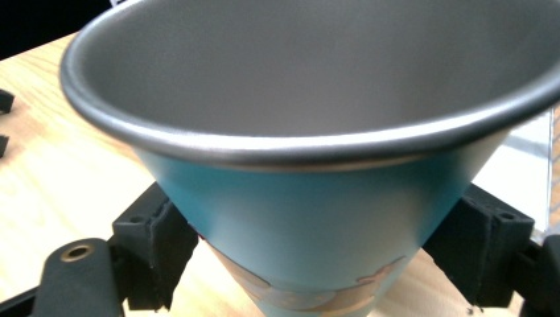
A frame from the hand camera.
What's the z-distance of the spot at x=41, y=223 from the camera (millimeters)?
About 208 millimeters.
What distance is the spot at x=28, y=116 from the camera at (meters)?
I'd estimate 0.295 meters.
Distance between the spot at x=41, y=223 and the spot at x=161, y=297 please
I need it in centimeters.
Just about 19.9 centimeters.
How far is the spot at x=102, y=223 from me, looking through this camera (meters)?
About 0.206 meters from the camera.
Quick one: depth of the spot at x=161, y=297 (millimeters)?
Close to 71 millimeters.
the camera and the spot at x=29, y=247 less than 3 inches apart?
No.
